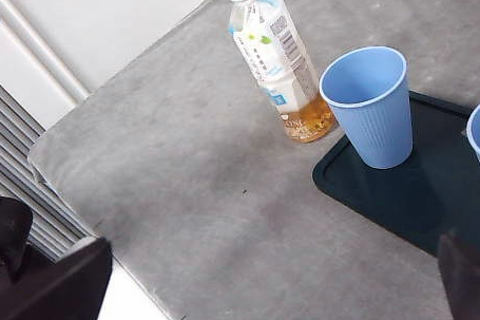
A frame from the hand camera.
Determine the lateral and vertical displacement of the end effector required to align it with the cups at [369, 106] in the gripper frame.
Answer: Right: 3.3 inches, then down: 2.2 inches
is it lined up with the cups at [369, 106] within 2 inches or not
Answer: Nope
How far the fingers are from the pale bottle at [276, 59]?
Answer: 15.3 inches
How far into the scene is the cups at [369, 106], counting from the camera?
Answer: 16.5 inches
